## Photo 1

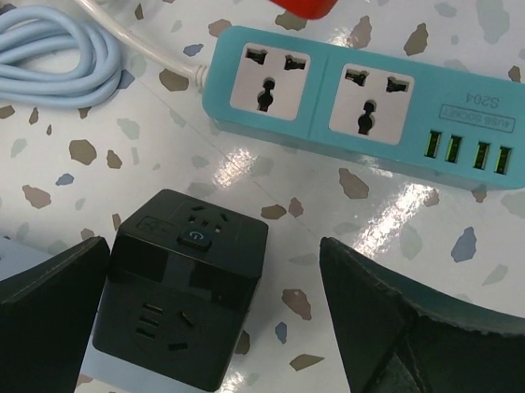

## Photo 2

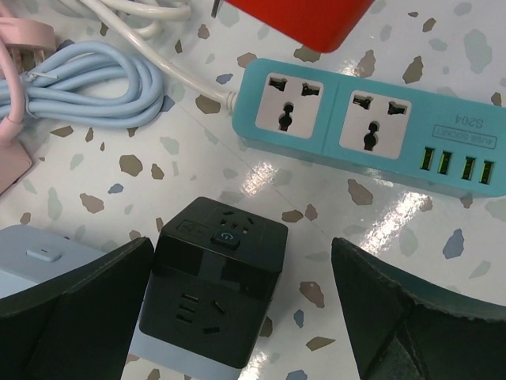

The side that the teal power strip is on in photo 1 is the right.
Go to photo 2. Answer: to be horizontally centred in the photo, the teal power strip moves left.
